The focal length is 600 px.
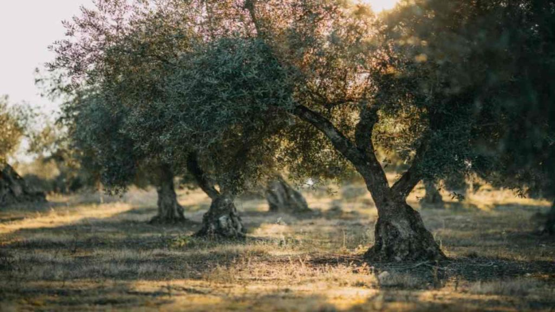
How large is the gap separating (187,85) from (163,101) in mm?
2281

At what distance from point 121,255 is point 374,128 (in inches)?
401

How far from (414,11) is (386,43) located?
1349 millimetres

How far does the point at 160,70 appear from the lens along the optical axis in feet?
64.3

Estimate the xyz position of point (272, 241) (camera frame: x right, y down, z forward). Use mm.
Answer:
(-233, 3890, 27000)

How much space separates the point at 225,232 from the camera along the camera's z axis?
2797 centimetres

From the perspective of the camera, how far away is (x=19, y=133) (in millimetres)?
50312

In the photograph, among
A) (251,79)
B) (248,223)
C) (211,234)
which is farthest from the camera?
(248,223)

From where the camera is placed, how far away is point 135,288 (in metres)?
14.0

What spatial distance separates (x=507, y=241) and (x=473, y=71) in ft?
43.2

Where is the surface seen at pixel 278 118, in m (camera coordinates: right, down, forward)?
(0.04, -1.15, 18.41)

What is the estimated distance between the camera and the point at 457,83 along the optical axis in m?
17.0

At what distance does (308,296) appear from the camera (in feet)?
43.6

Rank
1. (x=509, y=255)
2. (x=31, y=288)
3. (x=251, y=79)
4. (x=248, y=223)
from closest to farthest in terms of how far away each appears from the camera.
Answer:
(x=31, y=288), (x=251, y=79), (x=509, y=255), (x=248, y=223)

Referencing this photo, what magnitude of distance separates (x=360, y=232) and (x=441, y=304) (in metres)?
19.8

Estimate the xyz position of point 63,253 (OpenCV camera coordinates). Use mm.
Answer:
(-7934, 3630, 22125)

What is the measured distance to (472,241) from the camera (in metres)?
27.3

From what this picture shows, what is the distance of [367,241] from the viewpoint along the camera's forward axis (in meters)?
26.4

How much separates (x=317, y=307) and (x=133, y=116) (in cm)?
1177

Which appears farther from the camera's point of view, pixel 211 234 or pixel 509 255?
pixel 211 234

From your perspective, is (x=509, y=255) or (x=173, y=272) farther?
(x=509, y=255)

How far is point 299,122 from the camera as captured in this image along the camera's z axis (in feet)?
68.9

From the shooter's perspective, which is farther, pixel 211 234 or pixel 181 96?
pixel 211 234
